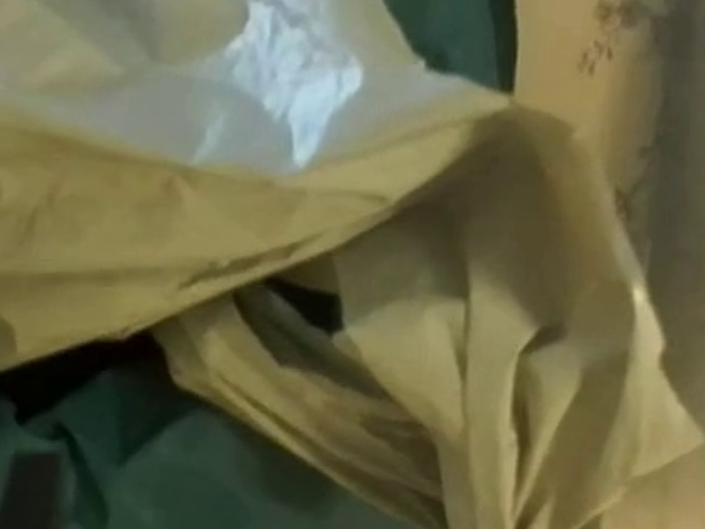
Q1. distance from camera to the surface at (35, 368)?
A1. 12.3 in

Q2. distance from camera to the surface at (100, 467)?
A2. 11.9 in

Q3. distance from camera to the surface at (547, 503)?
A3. 10.3 in

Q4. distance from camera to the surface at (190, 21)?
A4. 9.8 in

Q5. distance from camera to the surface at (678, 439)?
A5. 9.6 in

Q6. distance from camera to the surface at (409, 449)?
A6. 11.2 in

